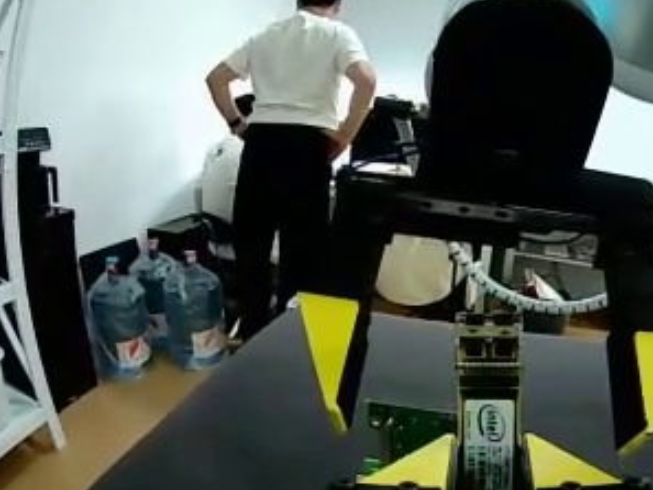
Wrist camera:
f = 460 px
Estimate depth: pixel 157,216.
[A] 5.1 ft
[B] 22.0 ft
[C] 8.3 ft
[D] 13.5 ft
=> [C] 8.3 ft
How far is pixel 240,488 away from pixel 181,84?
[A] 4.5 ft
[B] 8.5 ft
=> [B] 8.5 ft
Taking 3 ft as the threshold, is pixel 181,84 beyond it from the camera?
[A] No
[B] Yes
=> [B] Yes
